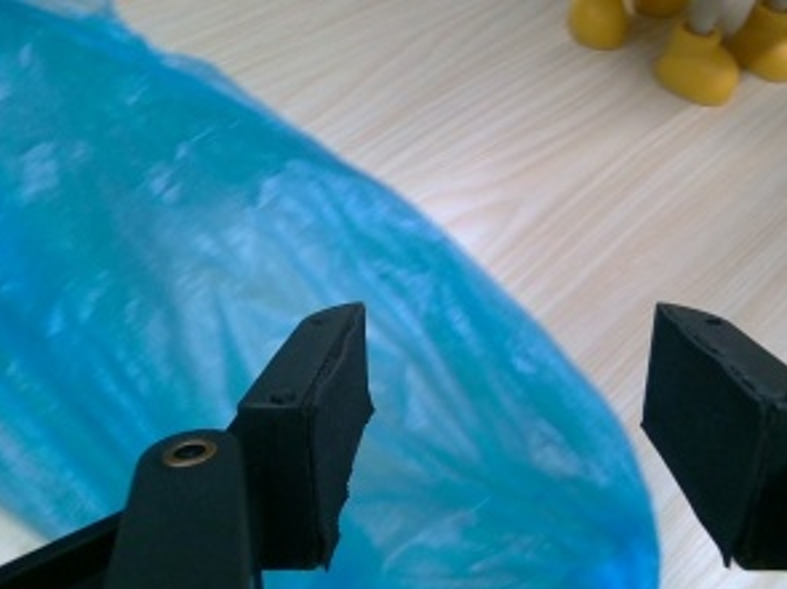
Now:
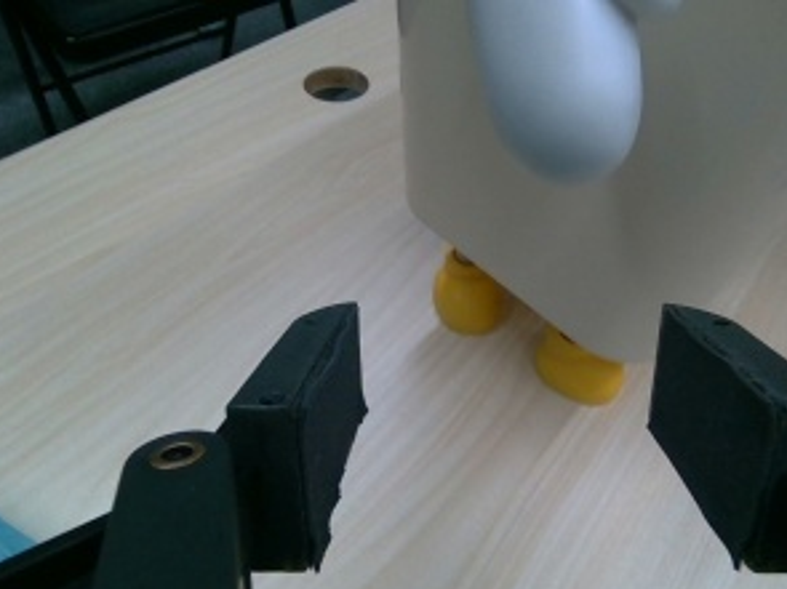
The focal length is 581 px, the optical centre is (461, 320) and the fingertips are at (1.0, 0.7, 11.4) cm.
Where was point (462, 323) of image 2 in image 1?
[592, 37]
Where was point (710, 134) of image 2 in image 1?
out of view
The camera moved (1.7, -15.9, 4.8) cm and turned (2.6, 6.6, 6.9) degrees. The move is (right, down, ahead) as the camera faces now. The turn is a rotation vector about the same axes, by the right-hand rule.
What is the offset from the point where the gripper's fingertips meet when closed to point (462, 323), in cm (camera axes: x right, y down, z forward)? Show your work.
In image 1: (592, 37)
Lens distortion: small
Corrected for the turn = (592, 37) rotated by (-2.6, -6.6, -6.9) degrees = (489, 64)
Parallax in y = 64 - 323 = -259 px
Pixels from centre = 64 - 320 = -256 px
Depth = (focal length × move down - pixels from centre × move ahead) / parallax = (581 × (-15.9) - (-256) × 4.8) / (-259) = (-9237.9 - (-1228.8)) / (-259) = -8009.1 / (-259) = 30.9 cm
Right of the camera = (x - centre x) × depth / focal length = (462 - 461) × 30.9 / 581 = 0.1 cm
Down from the camera = (y - centre y) × depth / focal length = (323 - 320) × 30.9 / 581 = 0.2 cm
From the fingertips = (right, down, depth) - fingertips = (0.1, 0.2, 30.9) - (1.0, 0.7, 11.4) = (-0.9, -0.5, 19.5) cm
Between the fingers? no
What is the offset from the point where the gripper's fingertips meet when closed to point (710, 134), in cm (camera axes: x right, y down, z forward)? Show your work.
In image 1: out of view, so can't triangulate
Estimated depth ≈ 15.7 cm
Right of the camera = (x - centre x) × depth / focal length = (710 - 461) × 15.7 / 581 = 6.7 cm
Down from the camera = (y - centre y) × depth / focal length = (134 - 320) × 15.7 / 581 = -5.0 cm
From the fingertips = (right, down, depth) - fingertips = (6.7, -5.0, 15.7) - (1.0, 0.7, 11.4) = (5.7, -5.7, 4.3) cm
Between the fingers? no
